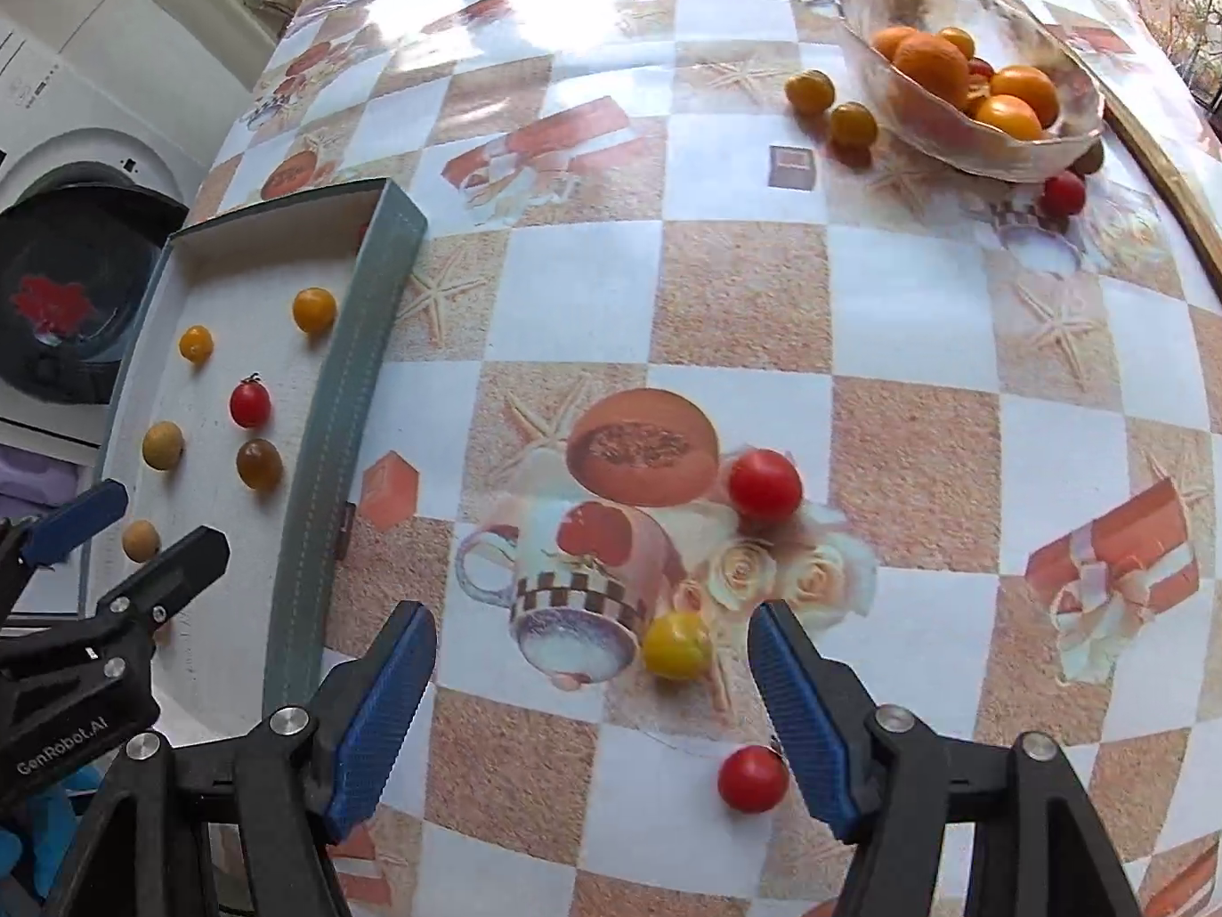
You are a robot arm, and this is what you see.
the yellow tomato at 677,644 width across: 0.022 metres
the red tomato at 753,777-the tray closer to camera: The red tomato
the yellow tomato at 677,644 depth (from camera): 0.157 metres
